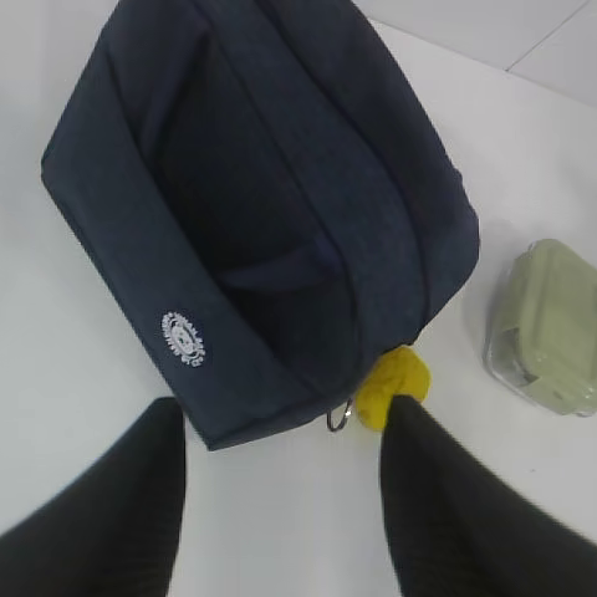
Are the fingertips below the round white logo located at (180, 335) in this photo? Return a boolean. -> True.
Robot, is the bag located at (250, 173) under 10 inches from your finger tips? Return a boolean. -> True
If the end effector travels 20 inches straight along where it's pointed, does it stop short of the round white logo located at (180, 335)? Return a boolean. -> False
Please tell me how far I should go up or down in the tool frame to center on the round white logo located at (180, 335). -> Down: 3.0 inches.
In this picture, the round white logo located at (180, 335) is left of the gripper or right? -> Left.
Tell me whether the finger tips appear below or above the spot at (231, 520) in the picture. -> Above.
